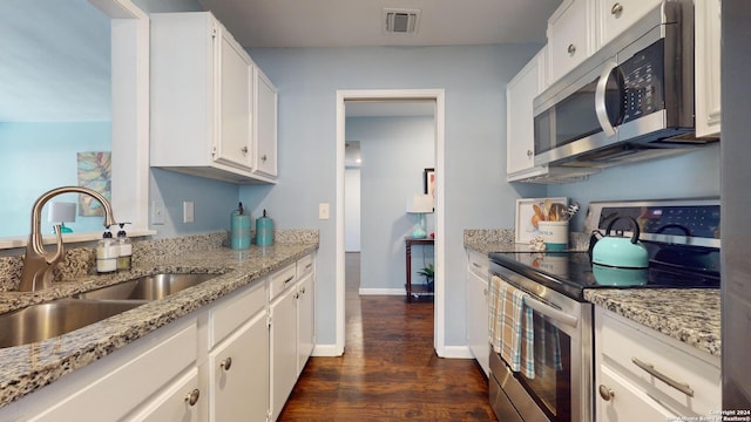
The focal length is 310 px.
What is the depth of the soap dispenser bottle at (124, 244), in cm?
126.8
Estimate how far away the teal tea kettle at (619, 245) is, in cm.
122.7
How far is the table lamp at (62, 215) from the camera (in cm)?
301.8
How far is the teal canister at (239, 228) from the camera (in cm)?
201.6
